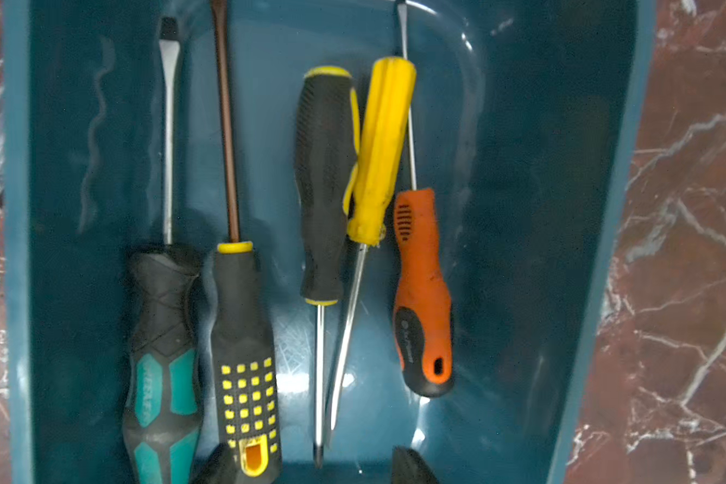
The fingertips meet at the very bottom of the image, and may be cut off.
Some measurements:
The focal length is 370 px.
Aligning the fingers with the yellow screwdriver at [393, 80], as seen in the wrist camera, takes a vertical move of 82 mm up.
The approach-axis offset between the TCP and the yellow screwdriver at [393, 80] is 90 mm.
The side of the gripper that the yellow screwdriver at [393, 80] is on is the right.
